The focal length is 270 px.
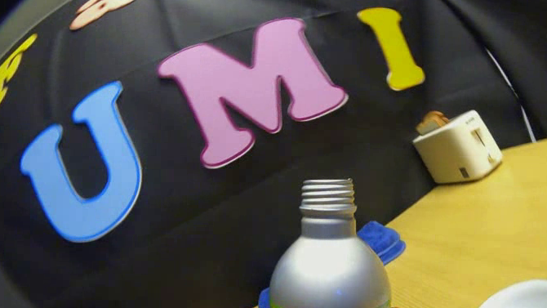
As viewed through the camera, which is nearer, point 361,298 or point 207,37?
point 361,298

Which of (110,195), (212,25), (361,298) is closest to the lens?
(361,298)

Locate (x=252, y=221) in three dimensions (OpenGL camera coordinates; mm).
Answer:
(-42, -143, -478)

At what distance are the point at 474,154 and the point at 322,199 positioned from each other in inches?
19.92

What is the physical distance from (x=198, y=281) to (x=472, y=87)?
84.1cm

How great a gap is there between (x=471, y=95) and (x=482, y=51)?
14.9 centimetres

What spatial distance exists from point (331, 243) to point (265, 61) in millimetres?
507

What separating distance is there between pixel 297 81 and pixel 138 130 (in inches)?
13.32

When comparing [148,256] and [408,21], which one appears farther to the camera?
[408,21]

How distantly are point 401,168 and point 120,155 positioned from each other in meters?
0.609

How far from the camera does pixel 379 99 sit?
565mm

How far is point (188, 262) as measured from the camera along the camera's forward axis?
0.443 m

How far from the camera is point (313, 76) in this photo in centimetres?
54.5

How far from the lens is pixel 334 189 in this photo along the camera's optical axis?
0.115 metres

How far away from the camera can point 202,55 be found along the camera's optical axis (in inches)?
20.39

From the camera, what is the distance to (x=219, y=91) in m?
0.501

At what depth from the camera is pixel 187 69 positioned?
505 mm

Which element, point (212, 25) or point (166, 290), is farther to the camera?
point (212, 25)

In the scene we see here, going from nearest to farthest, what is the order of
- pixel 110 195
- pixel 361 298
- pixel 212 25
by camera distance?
pixel 361 298 < pixel 110 195 < pixel 212 25

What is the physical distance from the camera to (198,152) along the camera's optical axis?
18.63 inches

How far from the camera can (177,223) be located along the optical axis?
450mm

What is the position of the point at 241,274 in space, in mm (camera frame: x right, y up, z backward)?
(-74, -262, -460)

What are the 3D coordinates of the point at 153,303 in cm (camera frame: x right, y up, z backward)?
(-26.9, -32.1, -41.2)
